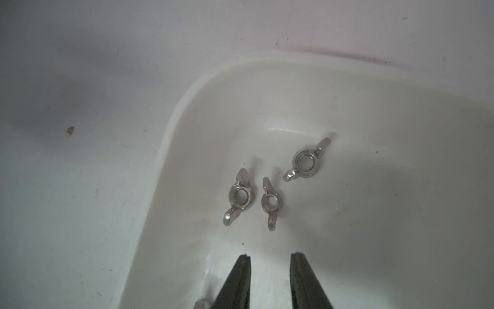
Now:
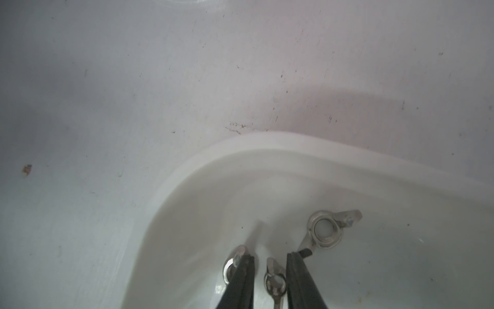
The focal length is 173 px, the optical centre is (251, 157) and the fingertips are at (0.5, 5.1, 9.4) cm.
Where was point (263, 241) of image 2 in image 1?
[260, 174]
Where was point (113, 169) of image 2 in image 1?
[140, 126]
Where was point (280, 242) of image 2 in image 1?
[274, 173]
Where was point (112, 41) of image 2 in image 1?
[138, 25]
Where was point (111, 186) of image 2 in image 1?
[137, 139]
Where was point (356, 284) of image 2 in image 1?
[335, 202]
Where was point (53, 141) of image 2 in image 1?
[91, 106]
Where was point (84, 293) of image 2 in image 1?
[116, 224]
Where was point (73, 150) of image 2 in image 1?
[107, 112]
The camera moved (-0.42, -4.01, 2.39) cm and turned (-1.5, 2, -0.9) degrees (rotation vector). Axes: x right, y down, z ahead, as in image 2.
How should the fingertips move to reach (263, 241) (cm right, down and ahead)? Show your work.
In image 1: (260, 174)
Lens distortion: small
Without the rotation = (260, 174) rotated by (1.5, -2, 0.9) degrees = (254, 170)
Disparity in y = 170 - 241 = -71 px
Pixels from centre = 170 - 157 = 13 px
Depth = (focal length * move down - pixels from centre * move ahead) / disparity = (173 * (-4.01) - 13 * 2.39) / (-71) = (-693.73 - 31.07) / (-71) = -724.8 / (-71) = 10.2 cm
Right of the camera ~ 0.7 cm
Down from the camera ~ 4.6 cm
Offset = (right, down, depth) - fingertips = (0.7, 4.6, 10.2) - (0.5, 5.1, 9.4) = (0.2, -0.5, 0.8) cm
If I closed now, would that point be between the fingertips? maybe
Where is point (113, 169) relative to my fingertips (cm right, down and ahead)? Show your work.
In image 1: (140, 126)
Lens distortion: small
Without the rotation = (140, 126) rotated by (1.5, -2, 0.9) degrees = (131, 119)
Disparity in y = 119 - 169 = -50 px
Pixels from centre = 119 - 157 = -38 px
Depth = (focal length * move down - pixels from centre * move ahead) / disparity = (173 * (-4.01) - (-38) * 2.39) / (-50) = (-693.73 - (-90.82)) / (-50) = -602.91 / (-50) = 12.1 cm
Right of the camera = (x - centre x) * depth / focal length = (113 - 251) * 12.1 / 173 = -9.7 cm
Down from the camera = (y - centre y) * depth / focal length = (169 - 157) * 12.1 / 173 = 0.8 cm
Offset = (right, down, depth) - fingertips = (-9.7, 0.8, 12.1) - (0.5, 5.1, 9.4) = (-10.2, -4.3, 2.7) cm
If I closed now, would that point be between the fingertips? no
